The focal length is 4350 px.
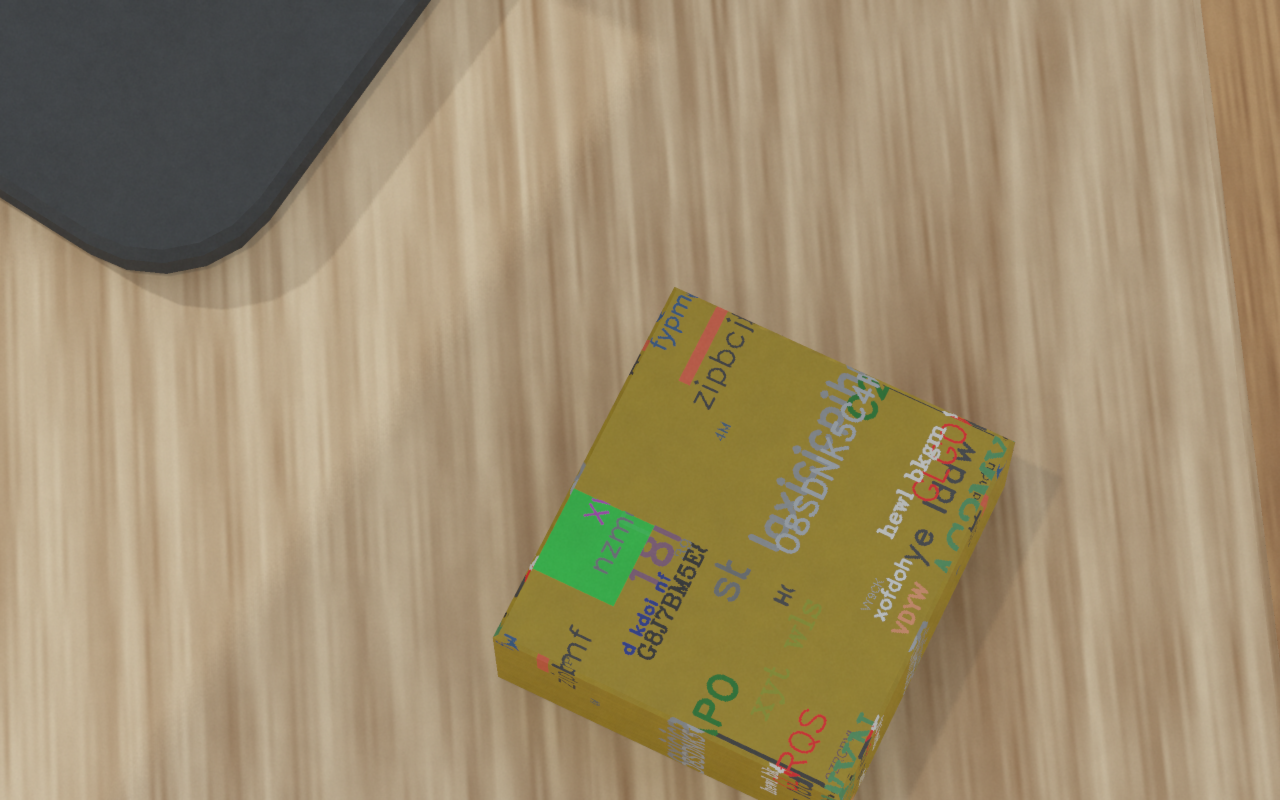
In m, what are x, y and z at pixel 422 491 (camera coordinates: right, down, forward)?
(-0.042, 0.018, 0.841)

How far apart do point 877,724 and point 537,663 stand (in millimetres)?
64

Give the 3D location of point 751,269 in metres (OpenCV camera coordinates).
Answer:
(0.022, -0.026, 0.856)

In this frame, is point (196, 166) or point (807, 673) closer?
point (807, 673)

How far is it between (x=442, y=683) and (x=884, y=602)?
0.289 feet

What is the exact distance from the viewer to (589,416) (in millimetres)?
846

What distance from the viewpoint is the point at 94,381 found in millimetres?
849

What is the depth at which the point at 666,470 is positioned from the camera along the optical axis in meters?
0.812

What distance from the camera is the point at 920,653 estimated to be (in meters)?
0.821

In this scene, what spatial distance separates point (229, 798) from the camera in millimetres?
822

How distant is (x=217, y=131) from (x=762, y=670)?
157 millimetres

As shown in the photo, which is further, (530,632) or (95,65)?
(95,65)

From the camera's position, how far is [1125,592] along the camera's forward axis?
83.4 centimetres

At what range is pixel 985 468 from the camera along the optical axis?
81.2 cm

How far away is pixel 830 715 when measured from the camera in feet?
2.613

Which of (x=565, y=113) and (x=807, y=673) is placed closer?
(x=807, y=673)

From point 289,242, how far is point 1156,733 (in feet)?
0.638

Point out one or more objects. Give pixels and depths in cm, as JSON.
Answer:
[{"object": "box", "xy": [752, 557], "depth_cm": 80.6}]
